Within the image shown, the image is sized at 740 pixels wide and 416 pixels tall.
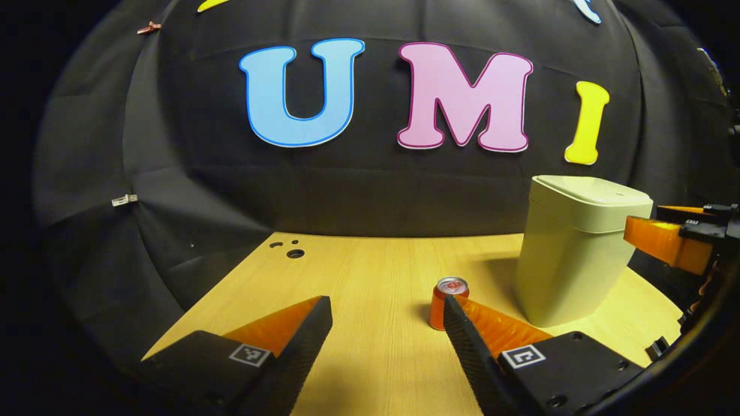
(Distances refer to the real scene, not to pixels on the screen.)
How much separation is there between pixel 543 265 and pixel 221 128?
87.2 centimetres

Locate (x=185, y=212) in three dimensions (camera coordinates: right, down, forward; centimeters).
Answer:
(-61.2, 2.9, 62.5)

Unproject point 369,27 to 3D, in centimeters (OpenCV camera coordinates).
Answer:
(-1.4, -51.6, 44.6)

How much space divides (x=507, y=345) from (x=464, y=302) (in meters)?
0.056

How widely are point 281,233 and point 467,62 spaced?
813 millimetres

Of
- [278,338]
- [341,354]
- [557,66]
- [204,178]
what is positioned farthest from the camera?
[204,178]

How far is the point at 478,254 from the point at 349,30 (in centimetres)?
78.1

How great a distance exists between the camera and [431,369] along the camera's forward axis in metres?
0.295

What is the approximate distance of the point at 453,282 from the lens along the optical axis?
1.214ft

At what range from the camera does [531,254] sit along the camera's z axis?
0.388m

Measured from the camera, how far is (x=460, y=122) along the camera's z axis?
532 mm

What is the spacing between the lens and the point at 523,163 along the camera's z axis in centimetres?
55.3

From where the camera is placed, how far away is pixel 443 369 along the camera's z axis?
0.293 meters

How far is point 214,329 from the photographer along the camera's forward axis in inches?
13.96

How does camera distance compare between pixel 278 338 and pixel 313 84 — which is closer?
pixel 278 338

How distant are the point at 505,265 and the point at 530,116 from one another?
1.528 ft

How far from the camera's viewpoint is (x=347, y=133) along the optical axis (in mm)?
575

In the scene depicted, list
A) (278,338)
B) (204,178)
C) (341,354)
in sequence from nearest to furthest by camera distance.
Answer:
(278,338)
(341,354)
(204,178)

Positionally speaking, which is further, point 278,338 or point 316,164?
point 316,164

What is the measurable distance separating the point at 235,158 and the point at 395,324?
640mm

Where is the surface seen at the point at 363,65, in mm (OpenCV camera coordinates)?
(-23, -395, 496)

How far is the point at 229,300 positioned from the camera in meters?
0.451

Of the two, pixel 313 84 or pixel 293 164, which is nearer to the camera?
pixel 313 84
